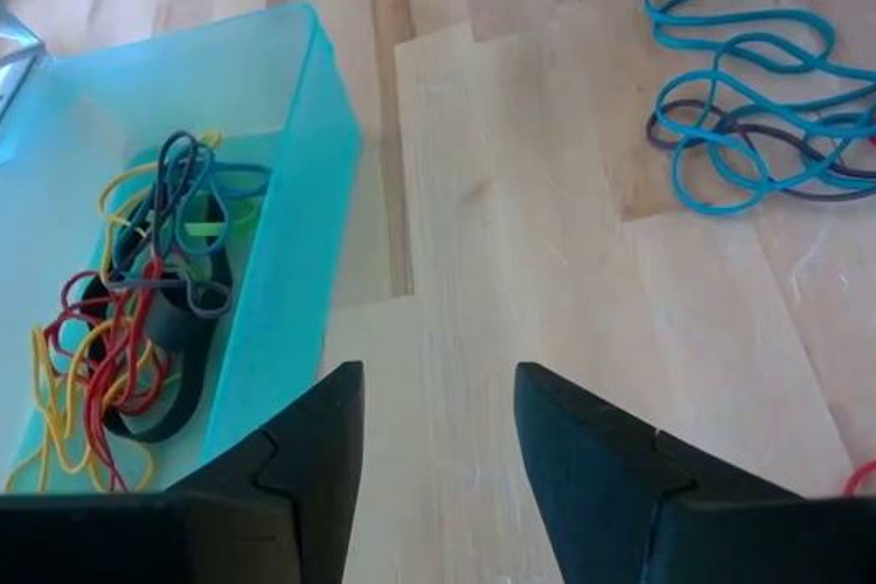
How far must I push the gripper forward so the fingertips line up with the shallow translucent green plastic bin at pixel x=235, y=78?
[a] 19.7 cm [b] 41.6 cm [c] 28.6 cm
a
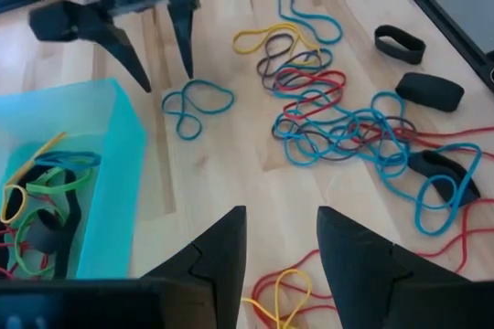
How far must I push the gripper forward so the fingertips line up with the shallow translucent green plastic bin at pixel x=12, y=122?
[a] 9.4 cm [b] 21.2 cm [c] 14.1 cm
b
